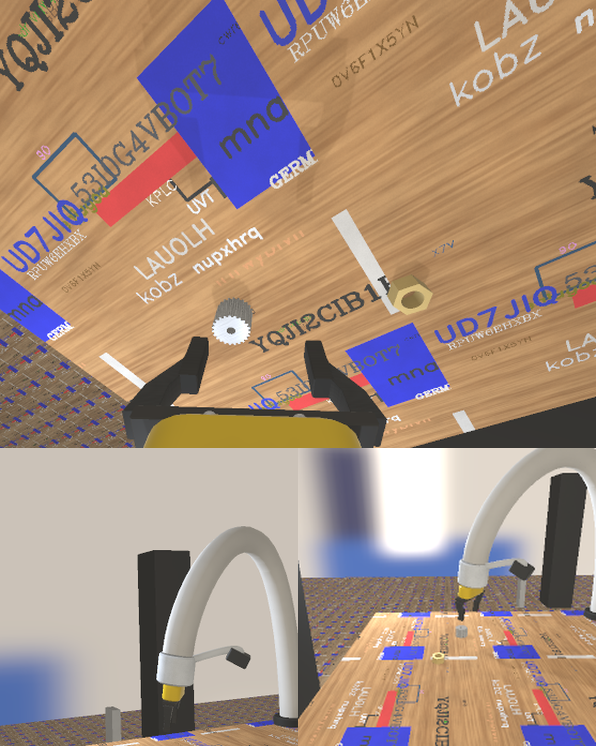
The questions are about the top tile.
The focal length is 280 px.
To be level with the nut at pixel (412, 300), the gripper must still advance 63 mm.
The left-right offset of the gear at pixel (233, 317) with respect to the end effector is 19 mm left.
Along where the gripper points, the separation between its tips and the gear at pixel (233, 317) is 53 mm.
The left/right gap between the gripper fingers and the nut at pixel (412, 300) measures 124 mm right.
